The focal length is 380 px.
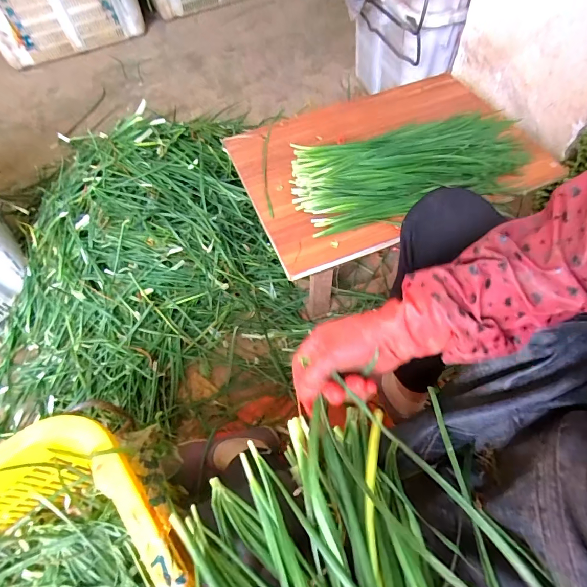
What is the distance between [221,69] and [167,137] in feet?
2.328

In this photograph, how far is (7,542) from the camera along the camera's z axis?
477 millimetres

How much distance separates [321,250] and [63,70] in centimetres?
151.9

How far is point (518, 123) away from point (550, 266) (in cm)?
60.0

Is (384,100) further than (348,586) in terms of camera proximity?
Yes

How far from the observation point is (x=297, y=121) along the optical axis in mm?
795

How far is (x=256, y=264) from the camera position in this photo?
0.906 m

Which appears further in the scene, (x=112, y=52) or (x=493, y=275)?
(x=112, y=52)

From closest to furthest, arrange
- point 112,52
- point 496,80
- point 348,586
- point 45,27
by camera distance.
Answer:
point 348,586 → point 496,80 → point 45,27 → point 112,52

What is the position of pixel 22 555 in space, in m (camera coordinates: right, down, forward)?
(-0.344, 0.332, 0.477)

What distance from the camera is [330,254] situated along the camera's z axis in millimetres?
613

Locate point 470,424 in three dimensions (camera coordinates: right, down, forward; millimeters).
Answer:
(194, 144, 412)

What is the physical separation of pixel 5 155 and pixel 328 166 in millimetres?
1268

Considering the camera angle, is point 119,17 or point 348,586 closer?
point 348,586

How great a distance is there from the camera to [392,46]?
99.9 centimetres

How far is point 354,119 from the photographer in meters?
0.783

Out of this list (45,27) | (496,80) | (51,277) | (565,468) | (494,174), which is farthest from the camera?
(45,27)

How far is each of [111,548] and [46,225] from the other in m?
0.684

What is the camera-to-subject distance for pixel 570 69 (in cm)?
73.3

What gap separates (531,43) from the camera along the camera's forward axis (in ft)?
2.593

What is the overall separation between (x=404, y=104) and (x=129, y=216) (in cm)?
63.7

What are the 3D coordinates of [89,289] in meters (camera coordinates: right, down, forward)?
(-0.429, -0.008, 0.790)

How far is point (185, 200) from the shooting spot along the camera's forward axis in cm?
83.1
